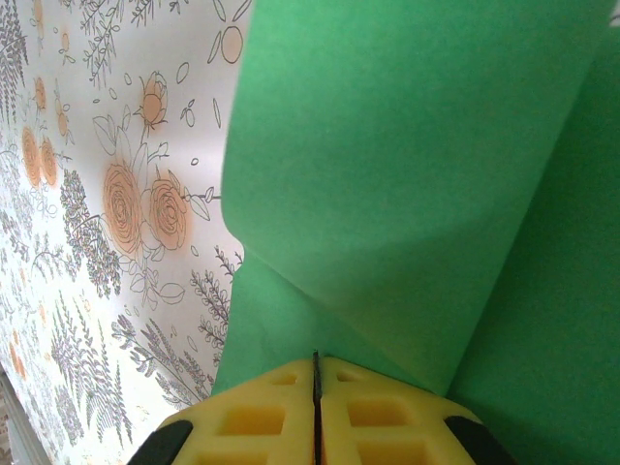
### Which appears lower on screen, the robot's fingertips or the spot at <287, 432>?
the spot at <287, 432>

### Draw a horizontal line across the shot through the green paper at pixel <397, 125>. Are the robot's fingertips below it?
yes

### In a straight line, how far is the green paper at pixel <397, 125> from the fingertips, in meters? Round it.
0.06

